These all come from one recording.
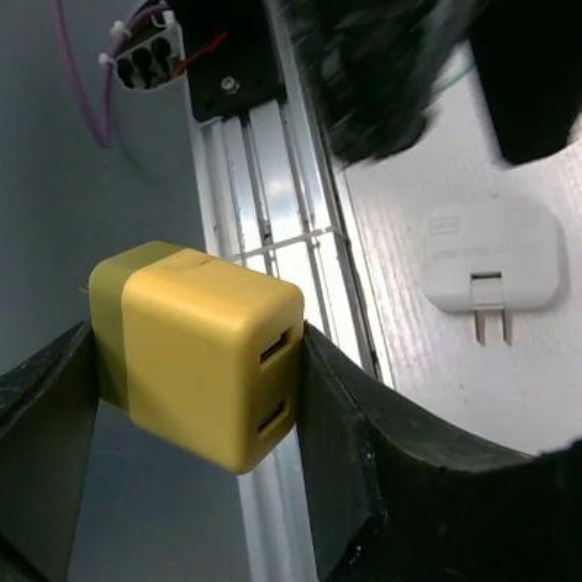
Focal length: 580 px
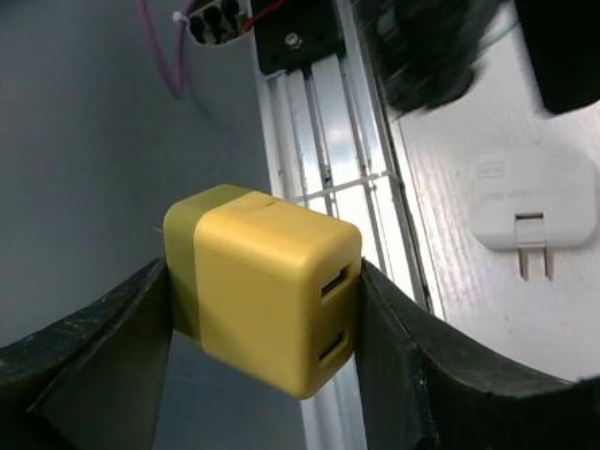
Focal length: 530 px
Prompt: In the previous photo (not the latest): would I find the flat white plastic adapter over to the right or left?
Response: right

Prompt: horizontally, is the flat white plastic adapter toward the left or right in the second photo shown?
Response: right

